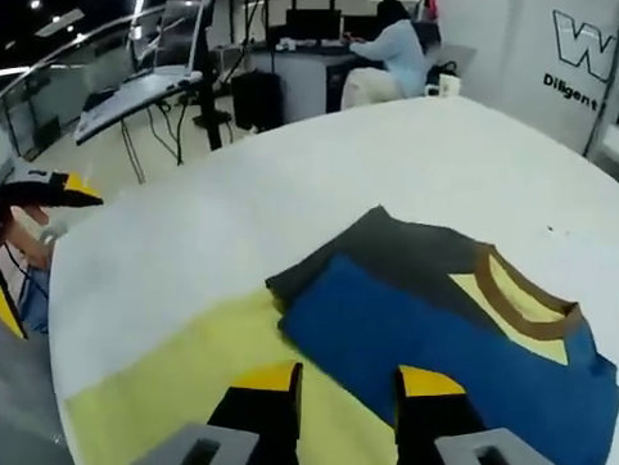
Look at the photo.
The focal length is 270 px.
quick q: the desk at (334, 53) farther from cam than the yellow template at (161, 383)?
yes
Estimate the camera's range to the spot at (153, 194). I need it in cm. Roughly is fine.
36 centimetres
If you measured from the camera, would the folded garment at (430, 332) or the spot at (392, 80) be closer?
the folded garment at (430, 332)
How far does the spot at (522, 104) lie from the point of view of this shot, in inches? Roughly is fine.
64 inches
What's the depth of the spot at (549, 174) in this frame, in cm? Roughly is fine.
38 centimetres
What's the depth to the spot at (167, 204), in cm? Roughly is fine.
34 centimetres
